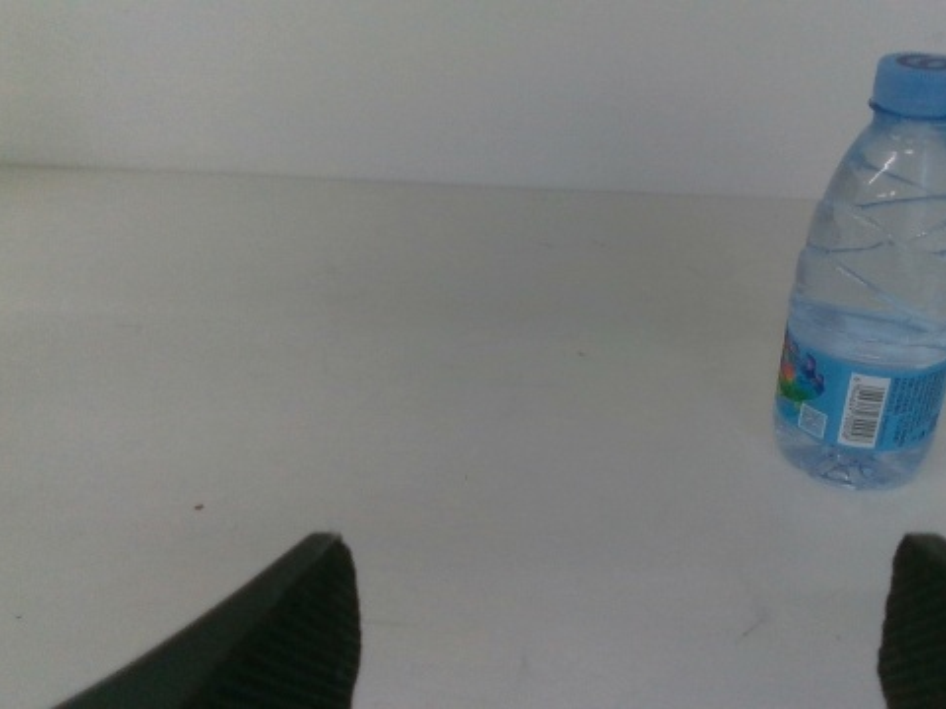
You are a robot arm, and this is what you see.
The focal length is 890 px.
**Question:** Is the target, the blue cap at (923,85), left or right of where the fingers are?
**Answer:** right

**Question:** distance from fingertips to the bottle at (879,298)? Use cm. Leave out the unit.
**Answer:** 23

**Question:** How far up or down in the gripper frame must the TCP shift to be aligned with the blue cap at (923,85)? Use cm. Leave out the unit. Use signs: + is down.
**Answer:** -5

